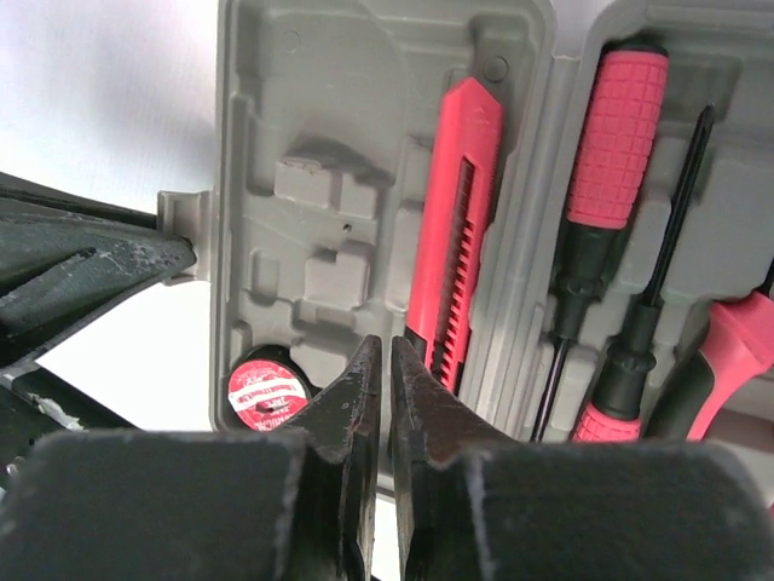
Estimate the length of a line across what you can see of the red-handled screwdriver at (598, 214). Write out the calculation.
True span ≈ 13.4 cm
Endpoints: (547, 425), (640, 42)
Span in pixels = √((640 - 547)² + (425 - 42)²) = 394 px
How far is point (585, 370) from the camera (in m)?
0.171
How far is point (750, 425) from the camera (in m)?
0.163
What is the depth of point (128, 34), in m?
0.213
